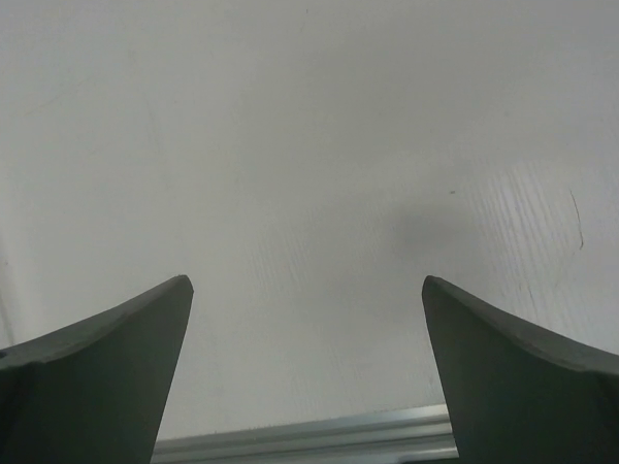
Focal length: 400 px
Query: From where this photo was taken, how far away is the surface at 283,435? A rough figure will do. Answer in a sentence.
Result: Seen from the camera, the surface at 283,435 lies at a depth of 0.42 meters.
Query: What's the additional depth of the surface at 94,161 compared with the surface at 392,331? A rough figure will do. Answer in a sentence.
Result: Seen from the camera, the surface at 94,161 lies further off than the surface at 392,331 by about 0.11 meters.
Query: The surface at 58,122 is less than 0.26 meters from camera, true?
Result: No
Query: For this image, determine the depth of the surface at 581,257. A rough figure will do. Answer in a sentence.
Result: The estimated depth of the surface at 581,257 from the camera is 0.32 meters.
Query: what depth is the surface at 513,151 at
A rough figure will do. Answer in a sentence.
Result: In this image, the depth of the surface at 513,151 is roughly 0.33 meters.
Query: In this picture, how far from the camera is the surface at 128,411? A rough figure will do. Answer in a sentence.
Result: From the viewpoint of this photo, the surface at 128,411 is 0.10 meters away.
